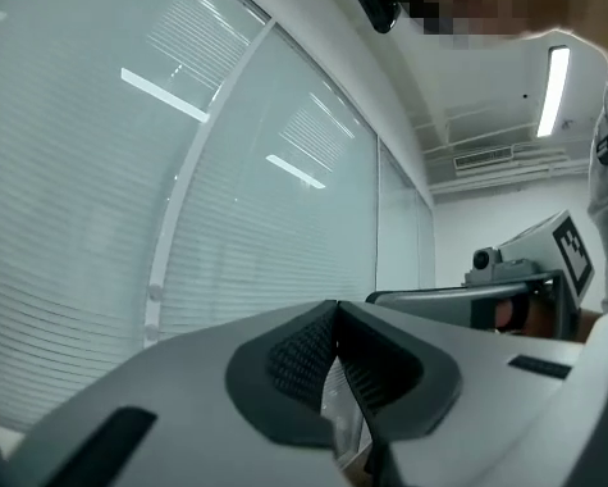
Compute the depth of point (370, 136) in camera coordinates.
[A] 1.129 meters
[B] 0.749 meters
A
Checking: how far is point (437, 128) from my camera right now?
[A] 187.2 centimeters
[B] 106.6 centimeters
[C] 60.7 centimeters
A
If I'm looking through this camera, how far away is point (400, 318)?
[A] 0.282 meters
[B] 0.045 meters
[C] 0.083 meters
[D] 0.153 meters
C
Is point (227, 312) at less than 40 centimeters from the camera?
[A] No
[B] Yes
A
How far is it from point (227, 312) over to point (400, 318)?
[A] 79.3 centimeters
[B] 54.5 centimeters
B
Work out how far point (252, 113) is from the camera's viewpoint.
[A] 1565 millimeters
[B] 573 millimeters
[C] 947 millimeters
B
